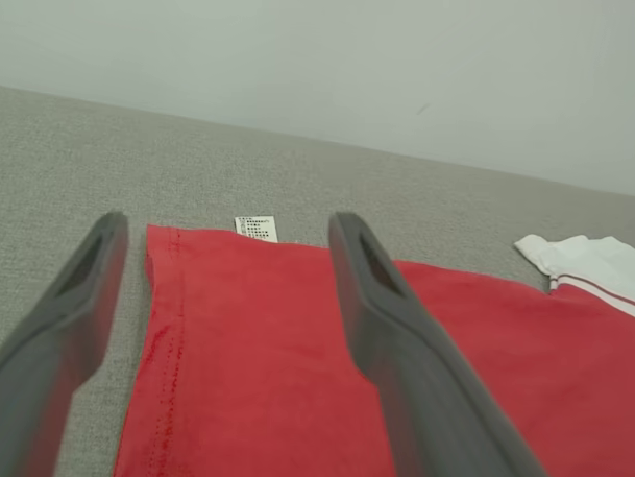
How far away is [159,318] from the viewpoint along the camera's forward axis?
224mm

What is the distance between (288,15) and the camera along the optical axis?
1.827 feet

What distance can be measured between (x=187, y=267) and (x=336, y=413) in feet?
0.32

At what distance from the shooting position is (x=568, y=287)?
0.38 meters

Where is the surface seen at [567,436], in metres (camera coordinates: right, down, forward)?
(0.114, 0.091, 0.274)

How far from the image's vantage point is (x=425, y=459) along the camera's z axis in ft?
0.22

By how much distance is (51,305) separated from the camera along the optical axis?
0.255 feet

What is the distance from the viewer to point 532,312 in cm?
33.9

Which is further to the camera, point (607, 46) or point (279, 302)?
point (607, 46)

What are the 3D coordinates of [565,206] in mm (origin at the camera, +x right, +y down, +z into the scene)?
(223, -32, 520)

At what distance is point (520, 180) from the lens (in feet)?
1.79

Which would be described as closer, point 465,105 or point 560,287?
point 560,287

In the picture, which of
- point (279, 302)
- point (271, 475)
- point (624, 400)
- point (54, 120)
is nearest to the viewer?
point (271, 475)

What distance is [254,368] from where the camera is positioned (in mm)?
235

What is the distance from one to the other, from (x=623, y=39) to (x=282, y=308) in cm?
62.9

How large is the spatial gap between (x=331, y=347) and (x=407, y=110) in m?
0.47

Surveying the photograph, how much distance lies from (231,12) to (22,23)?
232 mm

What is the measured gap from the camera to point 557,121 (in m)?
0.73

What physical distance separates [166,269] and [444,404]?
0.649ft

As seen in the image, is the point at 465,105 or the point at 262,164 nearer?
the point at 262,164

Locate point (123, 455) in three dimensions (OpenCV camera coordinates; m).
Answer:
(-0.070, 0.078, 0.185)

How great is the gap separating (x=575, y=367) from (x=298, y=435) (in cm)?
17.5

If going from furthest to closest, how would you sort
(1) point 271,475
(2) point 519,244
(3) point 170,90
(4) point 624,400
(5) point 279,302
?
(3) point 170,90
(2) point 519,244
(4) point 624,400
(5) point 279,302
(1) point 271,475
